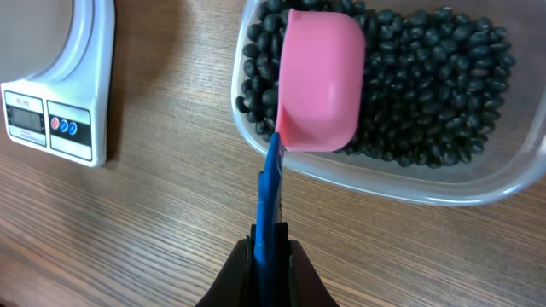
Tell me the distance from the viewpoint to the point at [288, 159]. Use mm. The camera is 158 millimetres from the point at [288, 159].
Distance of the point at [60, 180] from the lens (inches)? I'd say 13.1 inches.
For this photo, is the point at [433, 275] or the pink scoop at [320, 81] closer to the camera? The pink scoop at [320, 81] sits closer.
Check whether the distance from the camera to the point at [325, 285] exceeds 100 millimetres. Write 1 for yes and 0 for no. 1
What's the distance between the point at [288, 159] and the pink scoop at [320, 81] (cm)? It's about 5.0 centimetres.
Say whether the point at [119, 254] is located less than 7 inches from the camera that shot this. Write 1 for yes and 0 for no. 0
